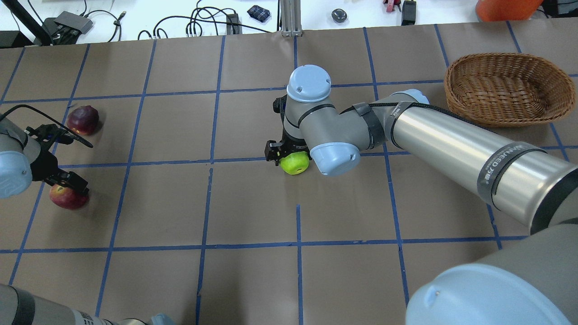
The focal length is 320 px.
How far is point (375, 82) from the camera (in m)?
0.982
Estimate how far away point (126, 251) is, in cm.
80.2
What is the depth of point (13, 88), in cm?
104.7
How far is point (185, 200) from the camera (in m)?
0.852
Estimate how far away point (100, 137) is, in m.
0.949
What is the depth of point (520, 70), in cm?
92.8
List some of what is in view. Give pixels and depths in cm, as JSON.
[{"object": "black power adapter", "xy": [409, 7], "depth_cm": 117.9}, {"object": "grey computer mouse", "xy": [339, 15], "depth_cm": 119.5}, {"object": "aluminium frame post", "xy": [290, 10], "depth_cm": 97.3}]
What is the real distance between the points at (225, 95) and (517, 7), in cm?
99.3
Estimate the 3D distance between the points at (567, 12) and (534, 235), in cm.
125.9
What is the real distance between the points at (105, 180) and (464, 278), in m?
0.933
